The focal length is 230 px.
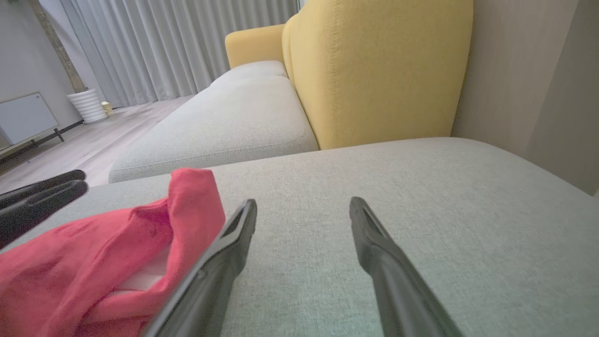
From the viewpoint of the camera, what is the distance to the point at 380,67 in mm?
442

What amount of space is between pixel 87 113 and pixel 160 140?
10.505 feet

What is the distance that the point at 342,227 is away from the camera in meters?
0.23

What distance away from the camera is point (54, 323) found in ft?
0.35

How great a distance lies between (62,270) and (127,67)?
4.19 meters

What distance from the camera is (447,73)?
46.0cm

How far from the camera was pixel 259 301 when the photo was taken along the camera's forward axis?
0.18m

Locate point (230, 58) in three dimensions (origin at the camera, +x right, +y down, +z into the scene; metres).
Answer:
(-0.782, -1.446, 2.551)

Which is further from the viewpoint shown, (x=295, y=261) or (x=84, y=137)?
(x=84, y=137)

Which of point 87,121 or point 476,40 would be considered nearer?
point 476,40

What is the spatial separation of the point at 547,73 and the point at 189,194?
52.1cm

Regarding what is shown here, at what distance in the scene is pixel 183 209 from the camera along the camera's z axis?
0.501 feet

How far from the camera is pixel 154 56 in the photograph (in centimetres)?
319.5

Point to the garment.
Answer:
(93, 252)

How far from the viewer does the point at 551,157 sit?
1.303 feet

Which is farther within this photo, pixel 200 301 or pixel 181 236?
pixel 181 236

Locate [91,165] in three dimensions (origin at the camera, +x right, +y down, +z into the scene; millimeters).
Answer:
(-1457, -153, 1563)

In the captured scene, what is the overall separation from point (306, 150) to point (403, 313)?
1.812 ft

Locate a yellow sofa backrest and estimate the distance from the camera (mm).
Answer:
[374,70], 446 mm
